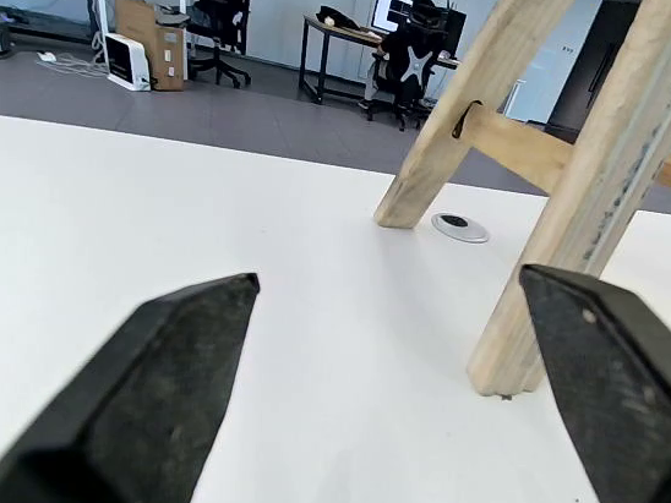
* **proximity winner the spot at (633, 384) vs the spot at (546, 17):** spot at (633, 384)
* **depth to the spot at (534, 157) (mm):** 233
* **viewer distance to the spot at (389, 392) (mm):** 197
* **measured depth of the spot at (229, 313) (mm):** 88
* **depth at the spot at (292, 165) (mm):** 443
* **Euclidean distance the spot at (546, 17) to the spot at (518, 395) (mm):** 276
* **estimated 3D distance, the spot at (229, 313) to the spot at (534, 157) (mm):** 224
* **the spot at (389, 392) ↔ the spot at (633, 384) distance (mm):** 155
